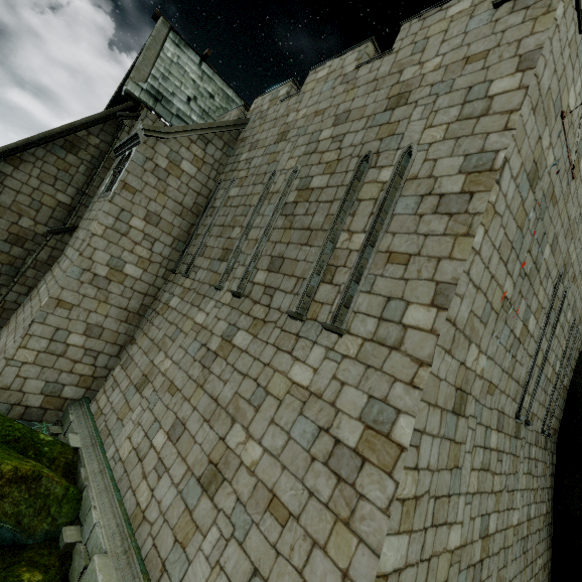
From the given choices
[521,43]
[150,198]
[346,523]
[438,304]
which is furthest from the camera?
[150,198]

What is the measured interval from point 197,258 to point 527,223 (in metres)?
8.38

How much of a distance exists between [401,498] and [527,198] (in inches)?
195

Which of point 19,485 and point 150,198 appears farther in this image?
point 150,198

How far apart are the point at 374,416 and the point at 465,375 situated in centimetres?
174

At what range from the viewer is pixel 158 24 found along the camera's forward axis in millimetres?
15273

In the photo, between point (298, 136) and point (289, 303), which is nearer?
point (289, 303)

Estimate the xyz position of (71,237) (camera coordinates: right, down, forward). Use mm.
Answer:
(-8124, -2010, 12094)

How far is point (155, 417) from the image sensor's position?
7.05 metres

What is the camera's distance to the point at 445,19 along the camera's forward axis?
6449 mm

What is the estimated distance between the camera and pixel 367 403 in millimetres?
4292

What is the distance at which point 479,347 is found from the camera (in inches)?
197

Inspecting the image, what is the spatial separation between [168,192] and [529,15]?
977cm

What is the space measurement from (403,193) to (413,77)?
294cm

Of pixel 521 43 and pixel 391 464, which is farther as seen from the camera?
pixel 521 43

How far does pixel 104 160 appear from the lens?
12.4 meters

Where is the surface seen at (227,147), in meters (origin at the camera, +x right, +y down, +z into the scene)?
(-2.31, -5.21, 11.64)

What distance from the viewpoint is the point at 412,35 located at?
7004 millimetres

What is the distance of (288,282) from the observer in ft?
21.7

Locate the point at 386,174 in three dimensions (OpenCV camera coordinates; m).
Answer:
(1.76, -2.15, 5.88)

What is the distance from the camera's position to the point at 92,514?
5.97m

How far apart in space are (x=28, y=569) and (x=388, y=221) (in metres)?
7.92

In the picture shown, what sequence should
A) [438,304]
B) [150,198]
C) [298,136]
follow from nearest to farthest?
1. [438,304]
2. [298,136]
3. [150,198]
